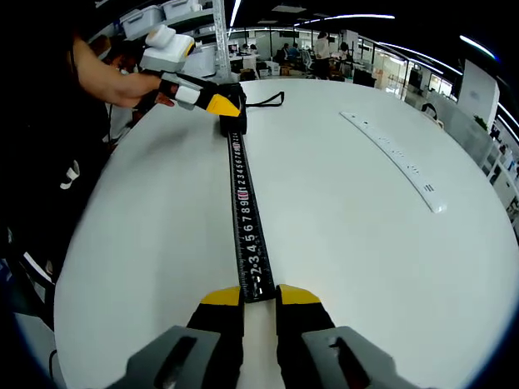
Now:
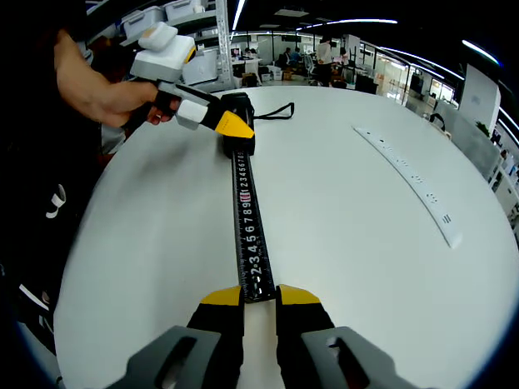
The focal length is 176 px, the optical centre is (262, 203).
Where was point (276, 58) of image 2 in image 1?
[274, 54]
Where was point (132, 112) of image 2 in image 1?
[142, 96]
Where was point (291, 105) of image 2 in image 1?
[281, 93]
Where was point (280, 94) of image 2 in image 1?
[275, 86]
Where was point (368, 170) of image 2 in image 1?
[352, 146]
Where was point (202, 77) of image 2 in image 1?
[201, 73]
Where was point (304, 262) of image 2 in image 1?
[289, 215]
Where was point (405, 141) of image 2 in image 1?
[393, 125]
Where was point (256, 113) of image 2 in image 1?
[249, 101]
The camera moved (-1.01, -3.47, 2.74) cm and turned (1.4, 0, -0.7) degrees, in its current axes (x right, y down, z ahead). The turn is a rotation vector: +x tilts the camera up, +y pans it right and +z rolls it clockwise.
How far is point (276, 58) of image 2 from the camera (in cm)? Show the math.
Match in image 1: (274, 54)
Lens distortion: too large to triangulate
Depth ≈ 425.9 cm
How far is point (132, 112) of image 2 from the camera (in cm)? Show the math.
Match in image 1: (142, 96)
Lens distortion: too large to triangulate
Depth ≈ 15.9 cm
